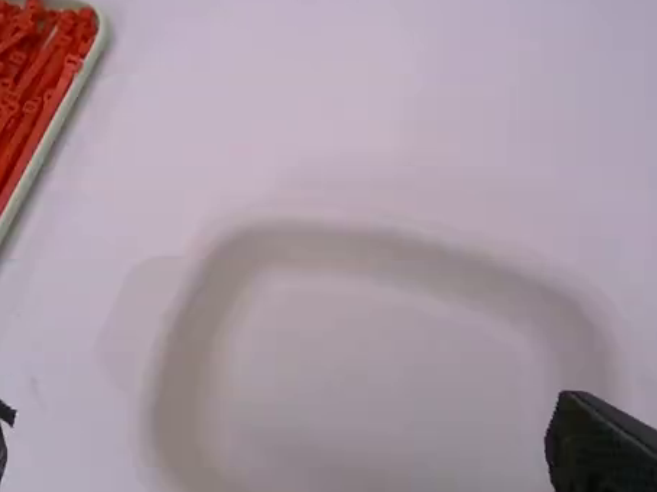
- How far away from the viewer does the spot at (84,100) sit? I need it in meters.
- 0.35 m
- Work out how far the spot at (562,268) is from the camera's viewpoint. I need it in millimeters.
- 288 mm
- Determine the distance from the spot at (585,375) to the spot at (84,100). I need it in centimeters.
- 32 cm
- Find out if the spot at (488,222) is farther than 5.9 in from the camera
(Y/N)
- Y
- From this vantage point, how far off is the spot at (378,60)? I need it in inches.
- 14 in
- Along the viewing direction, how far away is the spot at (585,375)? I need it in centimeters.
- 25 cm
